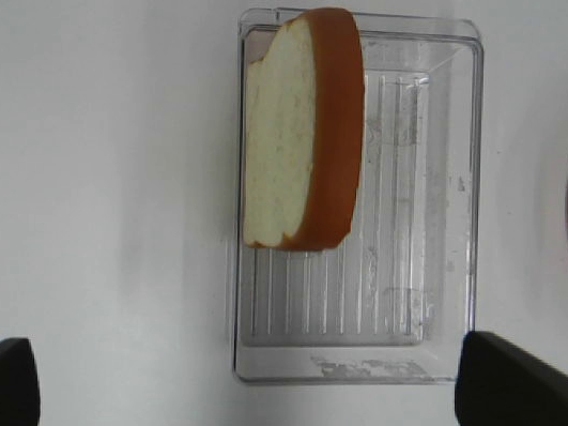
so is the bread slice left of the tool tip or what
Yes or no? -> No.
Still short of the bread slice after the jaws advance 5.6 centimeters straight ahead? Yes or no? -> Yes.
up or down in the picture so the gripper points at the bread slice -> up
